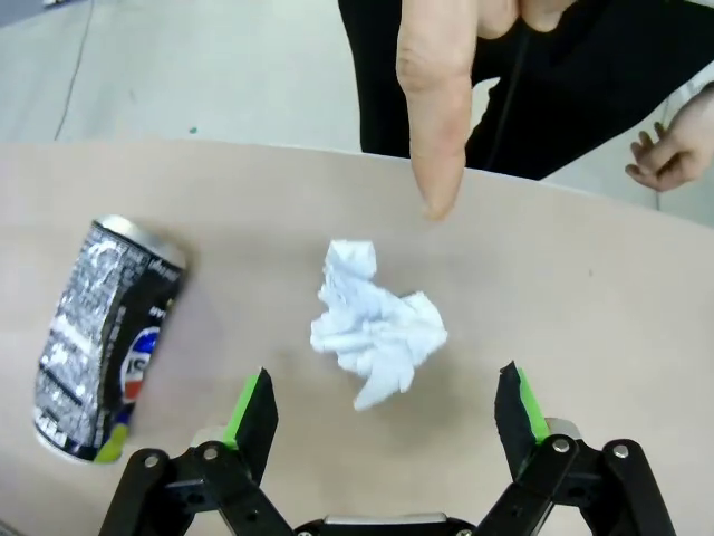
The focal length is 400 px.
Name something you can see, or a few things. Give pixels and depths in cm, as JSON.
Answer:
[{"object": "crumpled white paper ball", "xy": [374, 328], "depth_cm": 17.2}, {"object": "black-silver can", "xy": [102, 336], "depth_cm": 14.3}]

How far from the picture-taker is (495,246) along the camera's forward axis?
0.202m

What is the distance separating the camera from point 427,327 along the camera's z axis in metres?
0.170

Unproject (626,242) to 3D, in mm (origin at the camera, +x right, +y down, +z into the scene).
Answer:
(158, -18, 205)

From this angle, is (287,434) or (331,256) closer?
(331,256)

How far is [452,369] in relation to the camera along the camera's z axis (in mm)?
193

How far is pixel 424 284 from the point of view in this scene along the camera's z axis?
198mm

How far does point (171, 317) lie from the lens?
19.2 centimetres

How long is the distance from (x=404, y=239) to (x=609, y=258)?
12.2cm

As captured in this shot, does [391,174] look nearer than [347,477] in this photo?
No

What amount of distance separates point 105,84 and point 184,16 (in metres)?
0.390

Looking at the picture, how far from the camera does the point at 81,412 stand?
139 millimetres

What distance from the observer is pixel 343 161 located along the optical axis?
0.674 ft

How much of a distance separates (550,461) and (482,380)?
4.32 inches

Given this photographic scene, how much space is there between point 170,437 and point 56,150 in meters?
0.195

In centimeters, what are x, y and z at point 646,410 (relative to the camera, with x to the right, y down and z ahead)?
(17.3, 8.3, 19.2)

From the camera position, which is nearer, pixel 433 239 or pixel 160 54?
pixel 433 239

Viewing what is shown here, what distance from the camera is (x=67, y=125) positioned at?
1.135m
